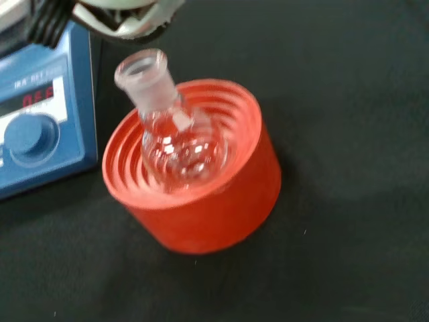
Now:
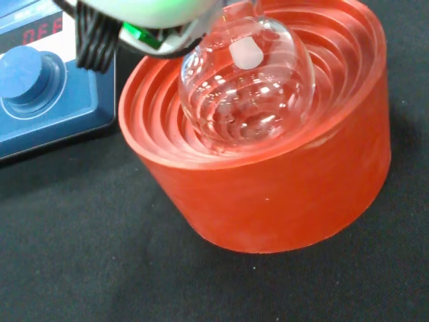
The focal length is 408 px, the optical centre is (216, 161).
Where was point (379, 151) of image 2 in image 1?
[265, 187]
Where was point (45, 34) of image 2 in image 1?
[40, 99]
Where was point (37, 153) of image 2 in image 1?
[39, 188]
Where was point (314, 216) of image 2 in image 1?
[228, 228]
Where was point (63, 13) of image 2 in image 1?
[53, 82]
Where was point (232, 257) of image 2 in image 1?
[182, 256]
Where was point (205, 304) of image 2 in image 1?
[165, 287]
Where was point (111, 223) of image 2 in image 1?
[100, 238]
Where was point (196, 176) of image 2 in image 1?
[153, 211]
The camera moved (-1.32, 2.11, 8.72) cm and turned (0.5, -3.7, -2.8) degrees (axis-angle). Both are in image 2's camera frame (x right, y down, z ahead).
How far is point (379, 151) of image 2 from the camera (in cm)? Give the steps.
Same point in image 1: (265, 187)
Lens distortion: small
With the camera's turn undone = (265, 187) rotated by (-0.5, 3.7, 2.8) degrees = (291, 194)
Shift in x = 291 - 379 = -88 px
Pixels from centre = 291 - 216 = 75 px
Depth = (focal length * move right - pixels from centre * move ahead) / shift = (408 * (-1.32) - 75 * 8.72) / (-88) = (-538.56 - 654) / (-88) = -1192.56 / (-88) = 13.6 cm
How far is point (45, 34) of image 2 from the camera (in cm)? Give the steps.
Same point in image 1: (40, 99)
Lens distortion: small
With the camera's turn undone = (40, 99) rotated by (-0.5, 3.7, 2.8) degrees = (74, 96)
Shift in y = 96 - 34 = 62 px
Pixels from centre = 96 - 161 = -65 px
Depth = (focal length * move down - pixels from centre * move ahead) / shift = (408 * 2.11 - (-65) * 8.72) / 62 = (860.88 - (-566.8)) / 62 = 1427.68 / 62 = 23.0 cm
